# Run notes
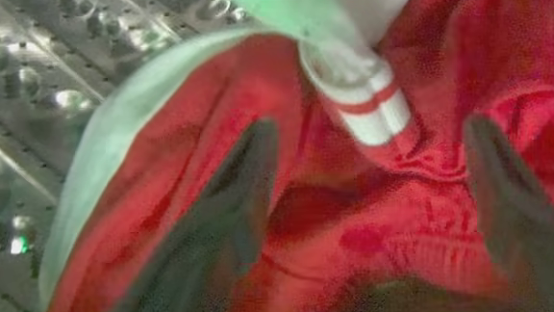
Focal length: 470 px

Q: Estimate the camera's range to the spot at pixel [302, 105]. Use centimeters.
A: 13.8
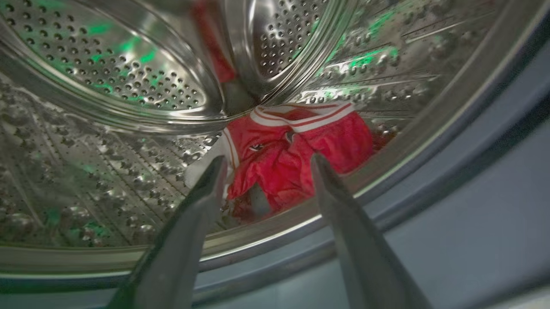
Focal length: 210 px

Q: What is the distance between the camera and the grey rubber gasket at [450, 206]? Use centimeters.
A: 12.4
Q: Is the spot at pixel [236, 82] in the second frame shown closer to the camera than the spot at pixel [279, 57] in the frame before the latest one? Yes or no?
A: No.
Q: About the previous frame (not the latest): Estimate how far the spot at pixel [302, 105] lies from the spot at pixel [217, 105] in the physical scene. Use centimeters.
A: 2.4
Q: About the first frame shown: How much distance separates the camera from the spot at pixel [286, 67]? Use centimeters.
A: 13.9
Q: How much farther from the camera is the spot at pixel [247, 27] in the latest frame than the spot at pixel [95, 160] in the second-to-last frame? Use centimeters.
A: 19.4
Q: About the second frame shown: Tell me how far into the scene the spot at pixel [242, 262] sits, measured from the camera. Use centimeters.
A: 16.7
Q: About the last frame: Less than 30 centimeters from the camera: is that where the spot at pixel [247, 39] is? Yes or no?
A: No.
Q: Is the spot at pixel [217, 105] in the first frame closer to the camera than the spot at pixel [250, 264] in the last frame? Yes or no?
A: Yes.
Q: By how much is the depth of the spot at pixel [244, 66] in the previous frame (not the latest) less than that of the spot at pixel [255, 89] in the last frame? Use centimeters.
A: 27.9
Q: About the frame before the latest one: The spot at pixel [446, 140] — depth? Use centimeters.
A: 12.5
